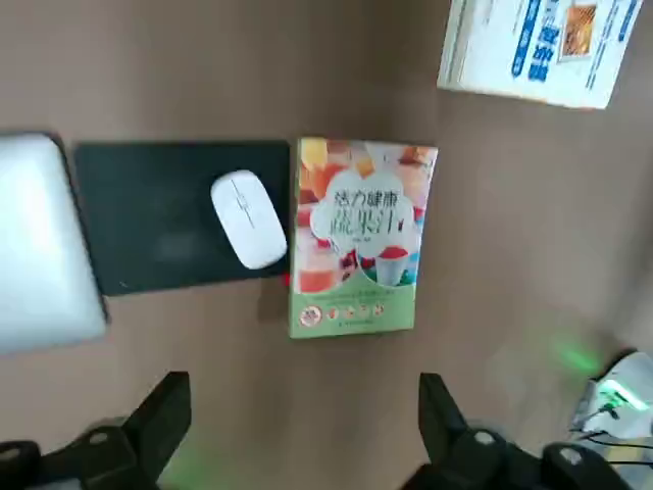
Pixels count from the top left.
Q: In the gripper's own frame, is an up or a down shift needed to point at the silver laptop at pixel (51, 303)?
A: down
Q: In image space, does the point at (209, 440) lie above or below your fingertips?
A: below
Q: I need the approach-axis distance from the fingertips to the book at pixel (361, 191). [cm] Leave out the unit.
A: 33.0
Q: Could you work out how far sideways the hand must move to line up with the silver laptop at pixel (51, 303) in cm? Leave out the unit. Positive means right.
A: -27.7
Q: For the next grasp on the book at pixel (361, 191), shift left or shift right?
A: right
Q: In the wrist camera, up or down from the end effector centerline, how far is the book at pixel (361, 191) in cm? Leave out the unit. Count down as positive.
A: -8.0
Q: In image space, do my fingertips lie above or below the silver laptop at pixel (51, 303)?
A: below
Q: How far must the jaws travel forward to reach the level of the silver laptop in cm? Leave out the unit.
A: 23.6
